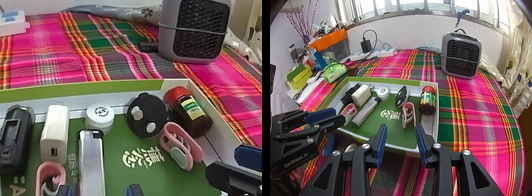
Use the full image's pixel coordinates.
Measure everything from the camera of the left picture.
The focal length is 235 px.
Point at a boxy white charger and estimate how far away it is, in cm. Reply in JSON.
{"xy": [54, 133], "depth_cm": 17.7}
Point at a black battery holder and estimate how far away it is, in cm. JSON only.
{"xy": [12, 144], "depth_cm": 17.8}
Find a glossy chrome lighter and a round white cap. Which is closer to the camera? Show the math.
Glossy chrome lighter: pixel (91, 169), depth ≈ 18.6 cm
Round white cap: pixel (100, 118), depth ≈ 21.5 cm
Comparison: 18.6 < 21.5
Answer: glossy chrome lighter
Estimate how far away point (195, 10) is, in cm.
28.4
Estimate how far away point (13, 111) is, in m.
0.202
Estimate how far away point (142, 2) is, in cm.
52.5
